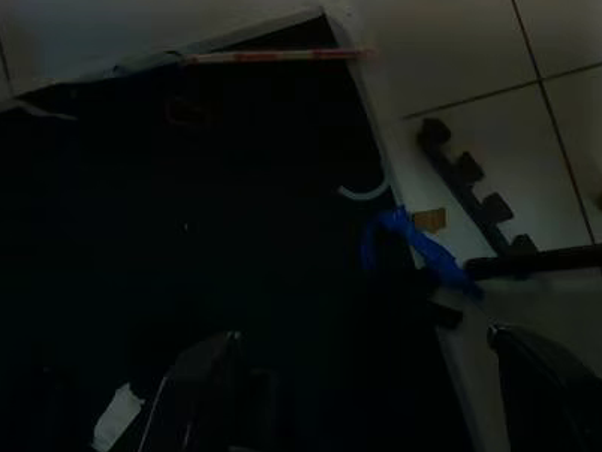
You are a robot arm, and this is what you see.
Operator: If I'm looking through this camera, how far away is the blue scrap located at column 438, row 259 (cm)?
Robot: I'd say 67.7 cm.
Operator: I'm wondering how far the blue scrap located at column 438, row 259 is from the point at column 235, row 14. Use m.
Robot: Approximately 0.393 m.
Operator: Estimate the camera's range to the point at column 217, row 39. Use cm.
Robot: Close to 74.4 cm.
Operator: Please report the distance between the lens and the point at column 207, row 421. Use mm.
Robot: The camera is 81 mm from the point at column 207, row 421.
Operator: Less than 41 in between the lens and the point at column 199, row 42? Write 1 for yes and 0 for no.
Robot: 1
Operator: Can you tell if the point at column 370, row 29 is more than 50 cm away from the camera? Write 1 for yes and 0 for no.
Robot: 1
